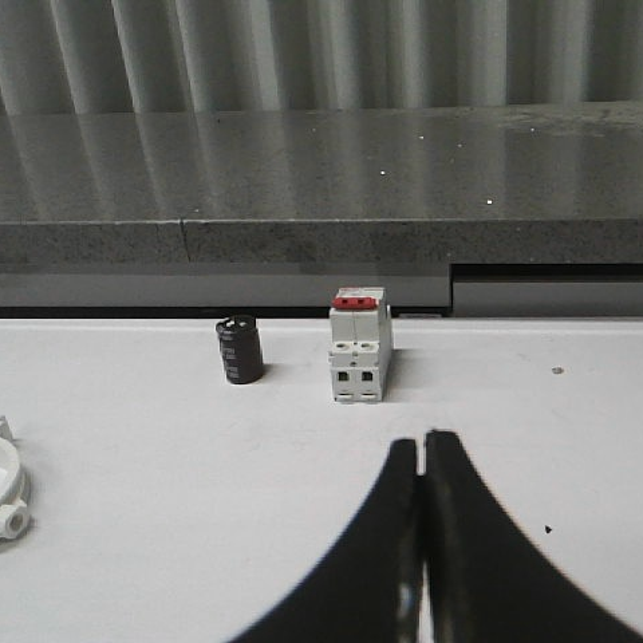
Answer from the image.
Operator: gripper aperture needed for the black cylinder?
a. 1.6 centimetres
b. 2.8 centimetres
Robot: b
